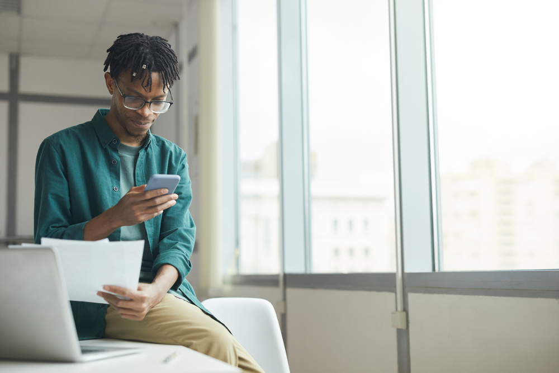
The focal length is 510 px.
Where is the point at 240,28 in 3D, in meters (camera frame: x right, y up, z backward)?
(-0.30, 1.23, -3.96)

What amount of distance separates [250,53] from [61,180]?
277 centimetres

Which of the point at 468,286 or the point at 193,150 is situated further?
the point at 193,150

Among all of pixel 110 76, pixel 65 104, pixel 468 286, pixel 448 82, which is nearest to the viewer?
pixel 110 76

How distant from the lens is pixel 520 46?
1658 millimetres

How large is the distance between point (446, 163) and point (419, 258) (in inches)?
14.9

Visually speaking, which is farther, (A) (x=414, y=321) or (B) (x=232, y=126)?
(B) (x=232, y=126)

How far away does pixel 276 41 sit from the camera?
10.5ft

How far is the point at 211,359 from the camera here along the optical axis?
783 mm

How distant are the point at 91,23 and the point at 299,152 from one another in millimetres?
2939

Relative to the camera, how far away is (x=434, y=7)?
2002mm

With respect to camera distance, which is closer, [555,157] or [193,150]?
[555,157]

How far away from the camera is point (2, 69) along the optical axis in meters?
5.45

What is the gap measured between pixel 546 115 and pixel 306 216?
159cm

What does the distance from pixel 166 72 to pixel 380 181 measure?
1.67 metres

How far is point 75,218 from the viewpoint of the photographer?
49.5 inches

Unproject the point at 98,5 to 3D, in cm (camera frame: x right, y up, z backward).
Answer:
(-158, 158, -445)

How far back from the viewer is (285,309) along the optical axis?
2.79 meters

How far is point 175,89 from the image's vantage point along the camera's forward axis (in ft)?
15.5

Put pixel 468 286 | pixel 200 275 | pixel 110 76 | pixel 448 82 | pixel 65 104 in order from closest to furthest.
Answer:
1. pixel 110 76
2. pixel 468 286
3. pixel 448 82
4. pixel 200 275
5. pixel 65 104

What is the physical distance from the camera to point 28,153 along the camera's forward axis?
5.40 meters

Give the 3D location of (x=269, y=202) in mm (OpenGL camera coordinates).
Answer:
(-69, -110, -3584)

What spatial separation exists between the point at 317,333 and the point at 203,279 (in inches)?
56.2
